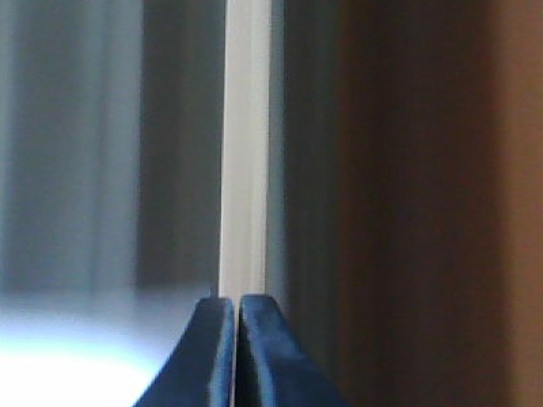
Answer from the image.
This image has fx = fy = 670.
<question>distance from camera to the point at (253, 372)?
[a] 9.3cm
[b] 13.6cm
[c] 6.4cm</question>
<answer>[a] 9.3cm</answer>
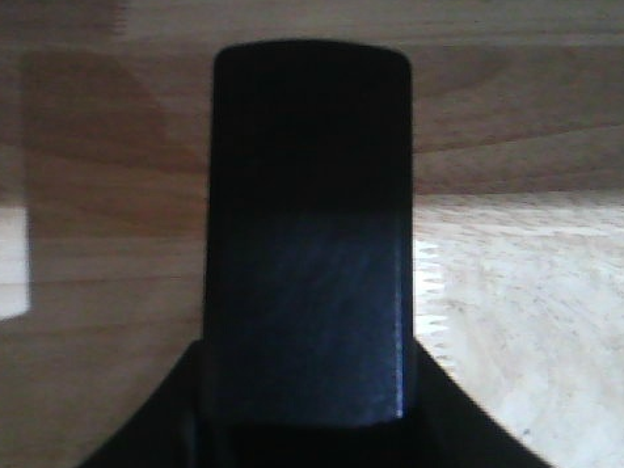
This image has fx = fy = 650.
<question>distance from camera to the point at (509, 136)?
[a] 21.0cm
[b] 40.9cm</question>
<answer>[a] 21.0cm</answer>
